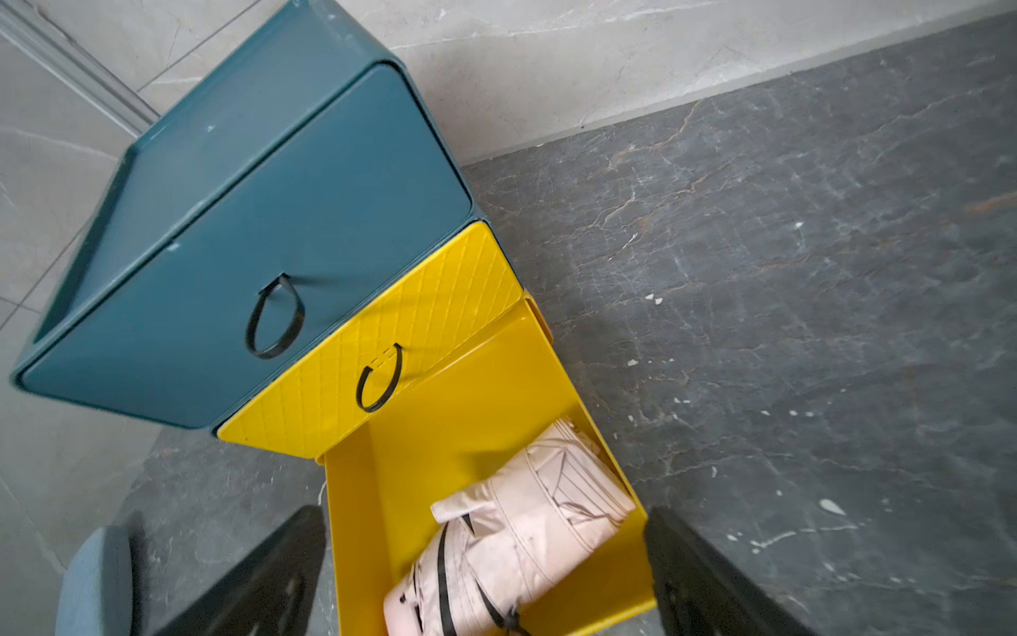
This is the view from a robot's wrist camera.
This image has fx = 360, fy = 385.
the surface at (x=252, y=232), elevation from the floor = 20.9 cm
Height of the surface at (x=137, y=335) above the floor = 20.7 cm
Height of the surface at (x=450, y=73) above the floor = 8.7 cm
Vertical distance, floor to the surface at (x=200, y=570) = 0.0 cm
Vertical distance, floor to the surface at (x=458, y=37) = 11.4 cm
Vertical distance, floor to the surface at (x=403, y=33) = 13.8 cm
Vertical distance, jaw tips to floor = 16.5 cm
